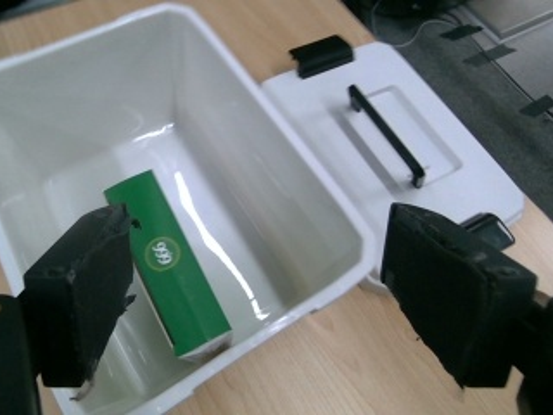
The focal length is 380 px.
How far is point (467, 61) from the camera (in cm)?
132.6
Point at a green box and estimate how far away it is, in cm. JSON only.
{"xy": [196, 325], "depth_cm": 16.4}
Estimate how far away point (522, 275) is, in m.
0.062
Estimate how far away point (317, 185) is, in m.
0.224
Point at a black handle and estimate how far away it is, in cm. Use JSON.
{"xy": [358, 101], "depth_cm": 33.5}
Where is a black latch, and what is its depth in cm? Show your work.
Position in the image: (325, 54)
Endpoints: (317, 41), (327, 69)
Apparent size = √((327 − 317)² + (69 − 41)²) = 30 px
Physical size ≈ 3.2 cm
Depth = focal length × physical size / apparent size = 380 × 3.2 / 30 = 40.5 cm
